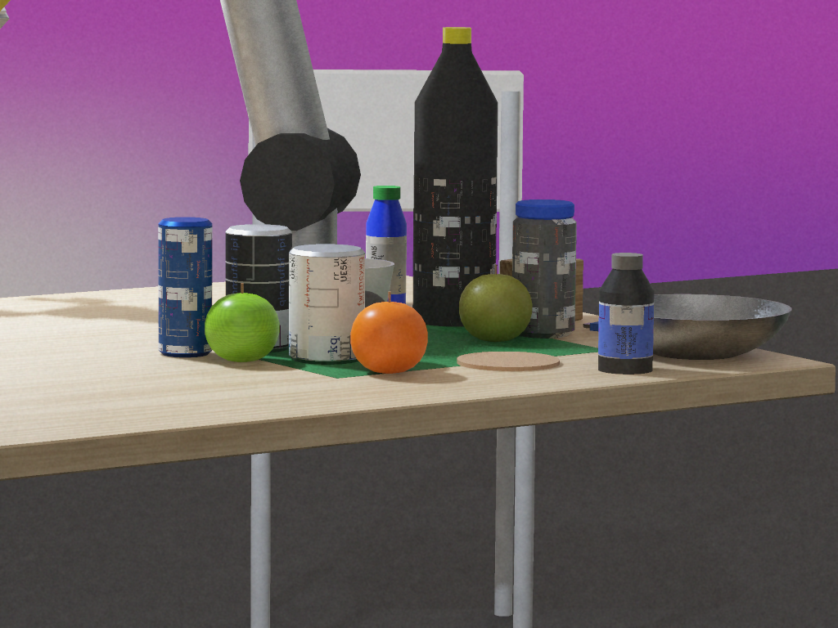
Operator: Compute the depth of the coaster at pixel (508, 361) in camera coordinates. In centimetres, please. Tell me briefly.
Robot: Around 326 centimeters.
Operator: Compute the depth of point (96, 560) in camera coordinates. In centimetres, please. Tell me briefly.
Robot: Around 561 centimeters.
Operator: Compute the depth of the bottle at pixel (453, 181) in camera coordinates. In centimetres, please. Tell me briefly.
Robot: Around 350 centimeters.
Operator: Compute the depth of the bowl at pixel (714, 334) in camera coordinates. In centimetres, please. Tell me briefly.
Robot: Around 326 centimeters.
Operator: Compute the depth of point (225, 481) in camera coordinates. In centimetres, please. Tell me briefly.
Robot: Around 631 centimeters.
